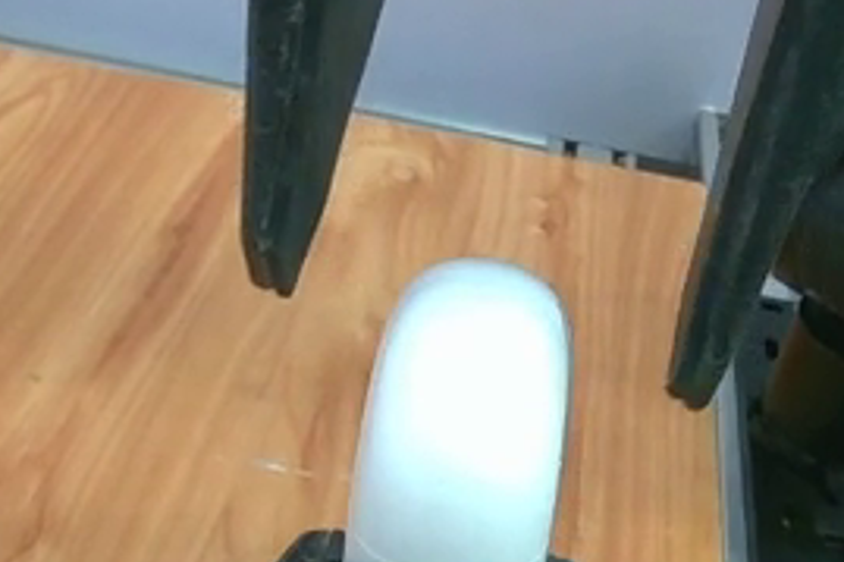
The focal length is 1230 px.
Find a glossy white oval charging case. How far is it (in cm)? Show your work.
Position in the image: (469, 390)
Opposite edges: (357, 468), (552, 498)
Apparent span = √((552 − 357)² + (498 − 468)²) = 197 px
True span ≈ 1.9 cm
Distance from the camera = focal length × true span ÷ apparent span = 1230 × 1.9 ÷ 197 = 11.9 cm
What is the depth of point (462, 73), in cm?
77.7
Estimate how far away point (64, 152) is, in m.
0.62
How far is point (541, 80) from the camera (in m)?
0.77
